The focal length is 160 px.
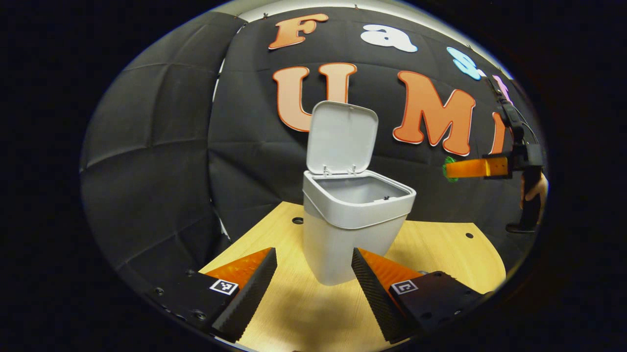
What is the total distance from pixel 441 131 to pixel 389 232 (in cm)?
46.5

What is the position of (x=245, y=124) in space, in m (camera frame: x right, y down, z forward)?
(-0.297, -0.270, 0.606)

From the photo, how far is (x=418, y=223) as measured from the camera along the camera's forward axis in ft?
2.008

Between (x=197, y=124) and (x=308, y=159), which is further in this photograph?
(x=197, y=124)

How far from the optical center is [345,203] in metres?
0.250

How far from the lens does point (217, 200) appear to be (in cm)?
70.9

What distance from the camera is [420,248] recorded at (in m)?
0.447

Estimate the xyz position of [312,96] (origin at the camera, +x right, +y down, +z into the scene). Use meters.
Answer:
(-0.004, -0.359, 0.521)

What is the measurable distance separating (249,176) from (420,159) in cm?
74.8

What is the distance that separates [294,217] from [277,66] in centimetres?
79.2

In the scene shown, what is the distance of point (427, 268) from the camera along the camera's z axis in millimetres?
339

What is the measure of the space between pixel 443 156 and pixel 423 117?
18.6cm

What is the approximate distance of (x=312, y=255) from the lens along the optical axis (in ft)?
1.217

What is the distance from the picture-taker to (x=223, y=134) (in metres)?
0.599

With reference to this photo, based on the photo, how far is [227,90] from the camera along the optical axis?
0.530 metres

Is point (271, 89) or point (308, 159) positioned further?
point (271, 89)

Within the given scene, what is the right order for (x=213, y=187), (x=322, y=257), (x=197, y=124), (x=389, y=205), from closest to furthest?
(x=389, y=205) → (x=322, y=257) → (x=197, y=124) → (x=213, y=187)

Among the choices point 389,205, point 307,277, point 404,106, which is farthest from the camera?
point 404,106

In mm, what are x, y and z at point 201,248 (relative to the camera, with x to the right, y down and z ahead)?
(-547, 386, 549)

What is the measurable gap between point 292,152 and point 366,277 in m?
0.601

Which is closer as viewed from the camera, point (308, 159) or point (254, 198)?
point (308, 159)

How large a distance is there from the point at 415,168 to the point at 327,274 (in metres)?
0.508

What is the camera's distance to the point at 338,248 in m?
0.276
